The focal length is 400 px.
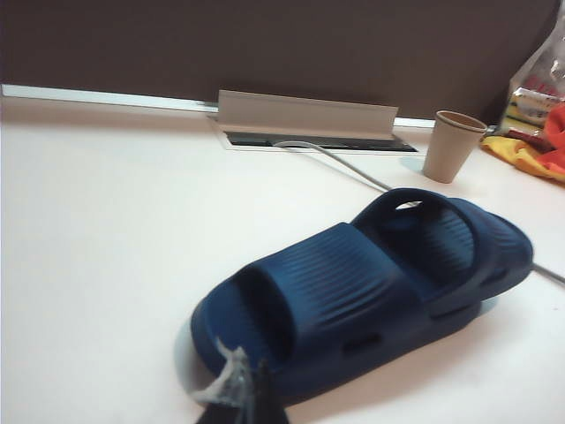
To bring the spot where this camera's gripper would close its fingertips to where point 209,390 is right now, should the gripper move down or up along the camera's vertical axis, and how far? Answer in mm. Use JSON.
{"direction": "down", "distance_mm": 78}

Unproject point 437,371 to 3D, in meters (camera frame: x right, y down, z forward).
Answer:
(0.117, 0.125, 0.319)

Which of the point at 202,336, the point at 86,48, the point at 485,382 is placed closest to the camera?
the point at 202,336

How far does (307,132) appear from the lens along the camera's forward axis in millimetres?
731

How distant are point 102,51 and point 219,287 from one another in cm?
45.9

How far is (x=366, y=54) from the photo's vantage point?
2.405 ft

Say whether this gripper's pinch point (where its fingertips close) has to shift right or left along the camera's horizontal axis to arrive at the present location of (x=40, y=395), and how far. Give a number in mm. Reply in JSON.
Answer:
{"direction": "left", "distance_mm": 140}

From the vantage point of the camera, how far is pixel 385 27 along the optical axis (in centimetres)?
71.3

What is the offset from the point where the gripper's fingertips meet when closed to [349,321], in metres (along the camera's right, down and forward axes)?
(0.048, 0.034, 0.171)

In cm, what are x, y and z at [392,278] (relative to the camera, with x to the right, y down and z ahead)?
(7.2, 4.6, 28.3)

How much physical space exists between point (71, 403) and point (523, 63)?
1005mm

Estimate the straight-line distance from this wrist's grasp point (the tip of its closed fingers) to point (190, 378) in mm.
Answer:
197

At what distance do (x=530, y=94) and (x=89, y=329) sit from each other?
91.0 cm

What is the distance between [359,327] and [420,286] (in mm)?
92

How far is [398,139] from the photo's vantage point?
809 mm

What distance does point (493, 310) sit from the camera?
0.400 meters

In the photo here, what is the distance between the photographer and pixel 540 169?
2.571 feet

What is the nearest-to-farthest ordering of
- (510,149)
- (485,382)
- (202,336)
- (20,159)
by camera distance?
(202,336), (485,382), (20,159), (510,149)

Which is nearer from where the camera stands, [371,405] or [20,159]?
[371,405]

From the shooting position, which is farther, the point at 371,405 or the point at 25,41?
the point at 25,41

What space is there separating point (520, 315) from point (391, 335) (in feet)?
0.638

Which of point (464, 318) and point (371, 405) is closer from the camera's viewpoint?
point (371, 405)

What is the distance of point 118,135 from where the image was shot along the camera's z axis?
21.77 inches

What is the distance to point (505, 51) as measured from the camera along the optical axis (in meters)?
0.843

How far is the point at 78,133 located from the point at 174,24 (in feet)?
0.701

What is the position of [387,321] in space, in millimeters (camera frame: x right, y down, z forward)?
(67, 76, 279)

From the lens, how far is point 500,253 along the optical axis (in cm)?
32.5
